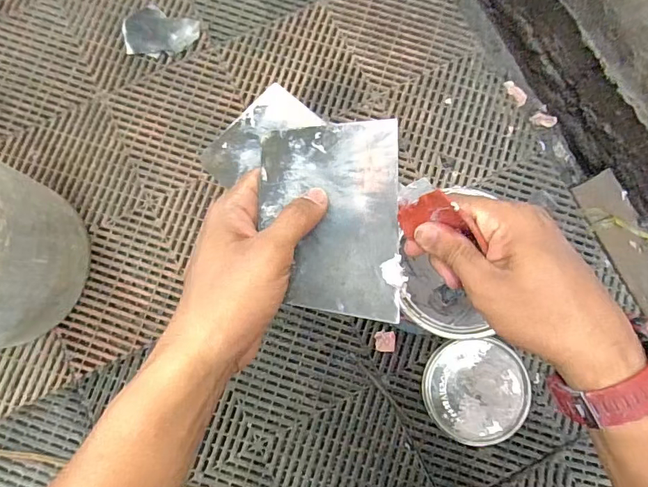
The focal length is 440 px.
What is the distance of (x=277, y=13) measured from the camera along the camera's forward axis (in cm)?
74.8

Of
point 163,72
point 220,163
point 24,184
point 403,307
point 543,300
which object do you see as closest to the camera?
point 543,300

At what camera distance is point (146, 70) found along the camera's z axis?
0.73 m

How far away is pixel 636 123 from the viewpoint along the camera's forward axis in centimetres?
75.0

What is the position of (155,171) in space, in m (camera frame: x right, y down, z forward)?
(-0.270, -0.115, 0.702)

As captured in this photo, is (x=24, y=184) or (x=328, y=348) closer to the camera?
(x=24, y=184)

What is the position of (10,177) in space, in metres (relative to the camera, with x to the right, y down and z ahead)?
(-0.379, -0.080, 0.529)

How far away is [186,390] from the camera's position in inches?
9.44

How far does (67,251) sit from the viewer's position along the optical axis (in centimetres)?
60.4

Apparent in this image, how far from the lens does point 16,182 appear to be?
20.98 inches

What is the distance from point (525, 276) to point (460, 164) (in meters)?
0.49

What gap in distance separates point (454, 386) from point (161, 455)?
1.679 feet

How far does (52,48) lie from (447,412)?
2.821 ft

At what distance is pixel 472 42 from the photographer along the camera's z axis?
738 mm

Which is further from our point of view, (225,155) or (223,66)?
(223,66)

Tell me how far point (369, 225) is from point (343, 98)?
470mm

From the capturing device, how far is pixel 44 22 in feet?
2.39

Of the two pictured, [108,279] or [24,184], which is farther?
[108,279]

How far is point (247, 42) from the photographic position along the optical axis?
0.74 m

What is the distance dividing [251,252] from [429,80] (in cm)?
58.6

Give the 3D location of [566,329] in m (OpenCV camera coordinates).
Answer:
(0.136, 0.048, 0.245)

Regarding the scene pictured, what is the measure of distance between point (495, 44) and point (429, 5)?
12.46 inches

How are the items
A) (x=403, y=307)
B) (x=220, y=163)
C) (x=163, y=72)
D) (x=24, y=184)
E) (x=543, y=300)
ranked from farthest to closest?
(x=163, y=72), (x=24, y=184), (x=403, y=307), (x=220, y=163), (x=543, y=300)
